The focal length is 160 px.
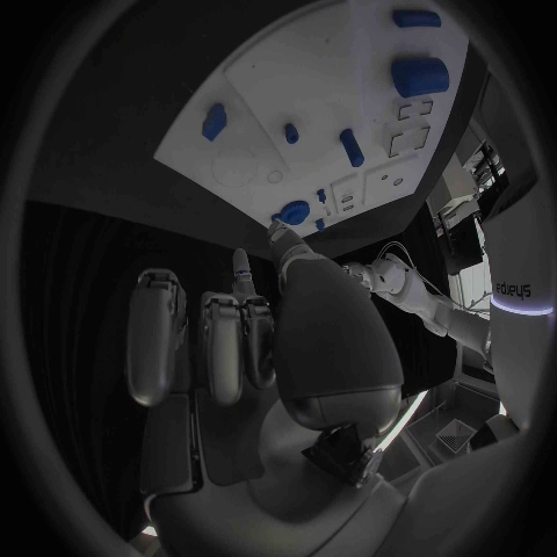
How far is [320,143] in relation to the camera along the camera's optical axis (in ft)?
0.512

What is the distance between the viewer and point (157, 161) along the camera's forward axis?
137 millimetres

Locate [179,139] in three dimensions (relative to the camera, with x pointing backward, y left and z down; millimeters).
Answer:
(-123, 103, -120)

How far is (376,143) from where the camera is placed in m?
0.169

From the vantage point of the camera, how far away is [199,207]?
23.6 centimetres

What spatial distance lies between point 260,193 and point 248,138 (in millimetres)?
93

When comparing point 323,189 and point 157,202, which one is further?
point 323,189

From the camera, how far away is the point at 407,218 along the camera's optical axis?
1.494 ft

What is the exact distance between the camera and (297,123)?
13.0 cm

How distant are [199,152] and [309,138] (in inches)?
5.07

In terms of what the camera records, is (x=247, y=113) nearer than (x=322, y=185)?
Yes

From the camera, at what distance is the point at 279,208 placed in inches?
11.42

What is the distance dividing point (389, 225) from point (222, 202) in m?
0.587

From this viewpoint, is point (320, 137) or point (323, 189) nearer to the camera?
point (320, 137)

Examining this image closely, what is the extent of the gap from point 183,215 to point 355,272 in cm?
41.5

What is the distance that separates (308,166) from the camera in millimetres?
190

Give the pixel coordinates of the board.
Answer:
(315, 105)

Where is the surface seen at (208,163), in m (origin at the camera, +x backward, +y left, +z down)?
(-0.164, 0.083, -0.115)
